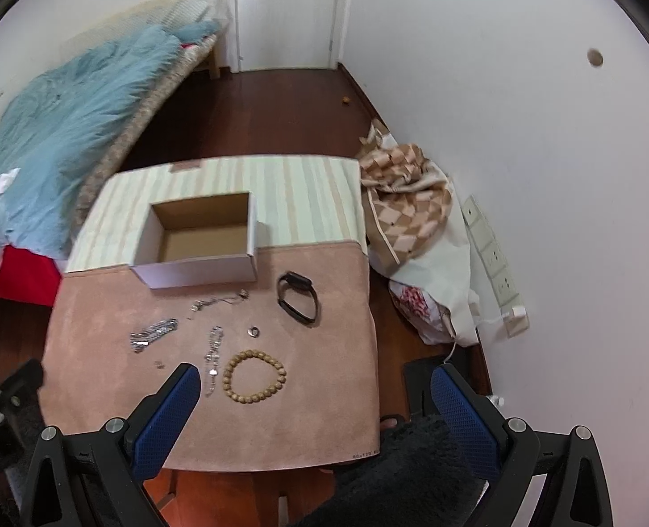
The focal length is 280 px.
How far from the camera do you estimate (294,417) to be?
304 mm

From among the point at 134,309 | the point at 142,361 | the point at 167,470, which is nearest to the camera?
the point at 142,361

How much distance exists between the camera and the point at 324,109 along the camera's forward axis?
5.136 feet

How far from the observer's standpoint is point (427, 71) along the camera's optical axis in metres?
0.862

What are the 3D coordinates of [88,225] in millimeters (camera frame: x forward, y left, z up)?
(426, 502, 97)

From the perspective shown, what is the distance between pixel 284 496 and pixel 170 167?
86.6 cm

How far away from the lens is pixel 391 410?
0.713 metres

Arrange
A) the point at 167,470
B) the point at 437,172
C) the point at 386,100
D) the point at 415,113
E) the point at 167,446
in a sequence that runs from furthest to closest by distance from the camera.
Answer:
the point at 386,100
the point at 415,113
the point at 437,172
the point at 167,470
the point at 167,446

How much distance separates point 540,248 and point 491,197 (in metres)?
0.228

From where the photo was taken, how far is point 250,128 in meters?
1.380

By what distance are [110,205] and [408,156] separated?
0.882m

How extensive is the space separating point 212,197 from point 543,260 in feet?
2.352

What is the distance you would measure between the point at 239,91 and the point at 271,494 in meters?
2.261

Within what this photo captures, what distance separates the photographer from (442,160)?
3.010 ft

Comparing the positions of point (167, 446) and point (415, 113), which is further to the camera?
point (415, 113)

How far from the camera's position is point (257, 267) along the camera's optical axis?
1.350 feet

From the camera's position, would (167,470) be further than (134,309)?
Yes

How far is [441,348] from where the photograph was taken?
2.694 feet

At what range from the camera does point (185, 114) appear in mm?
1466

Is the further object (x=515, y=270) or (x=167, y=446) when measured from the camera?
(x=515, y=270)

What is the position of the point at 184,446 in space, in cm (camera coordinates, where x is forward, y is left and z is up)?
(26.2, 18.0, -23.1)

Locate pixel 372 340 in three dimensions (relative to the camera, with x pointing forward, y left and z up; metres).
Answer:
(0.374, -0.067, -0.107)

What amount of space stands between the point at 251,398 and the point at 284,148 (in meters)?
1.245
